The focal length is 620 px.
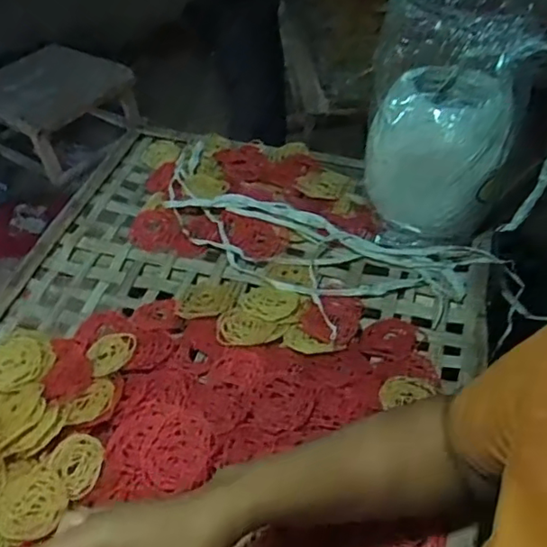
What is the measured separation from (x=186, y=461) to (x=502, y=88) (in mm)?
510

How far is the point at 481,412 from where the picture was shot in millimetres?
417

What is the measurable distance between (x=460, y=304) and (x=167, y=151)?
1.630ft

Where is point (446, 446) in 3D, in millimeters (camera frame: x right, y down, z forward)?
(129, 129, 461)

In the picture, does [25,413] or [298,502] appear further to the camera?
[25,413]

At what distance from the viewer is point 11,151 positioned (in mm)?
2642

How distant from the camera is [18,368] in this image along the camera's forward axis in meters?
0.692

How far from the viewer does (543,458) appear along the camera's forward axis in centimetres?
32.3

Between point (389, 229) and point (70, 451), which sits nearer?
point (70, 451)

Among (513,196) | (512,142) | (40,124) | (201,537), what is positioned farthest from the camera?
(40,124)

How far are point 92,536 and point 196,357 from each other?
1.118 ft

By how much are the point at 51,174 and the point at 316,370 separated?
2.158 metres

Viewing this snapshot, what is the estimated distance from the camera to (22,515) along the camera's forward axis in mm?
580

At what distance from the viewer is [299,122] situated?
222.5 centimetres

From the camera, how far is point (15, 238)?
2.219 m

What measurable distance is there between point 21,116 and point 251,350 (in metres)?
1.983

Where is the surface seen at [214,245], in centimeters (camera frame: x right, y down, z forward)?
(-7.7, -3.7, 81.5)

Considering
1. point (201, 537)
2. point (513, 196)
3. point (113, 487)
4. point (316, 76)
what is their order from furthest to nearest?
point (316, 76)
point (513, 196)
point (113, 487)
point (201, 537)

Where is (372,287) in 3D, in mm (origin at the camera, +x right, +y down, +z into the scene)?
(121, 16, 755)

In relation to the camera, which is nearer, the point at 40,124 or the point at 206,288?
the point at 206,288

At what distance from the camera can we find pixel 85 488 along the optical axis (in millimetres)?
595

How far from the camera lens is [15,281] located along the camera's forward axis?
80.6 cm
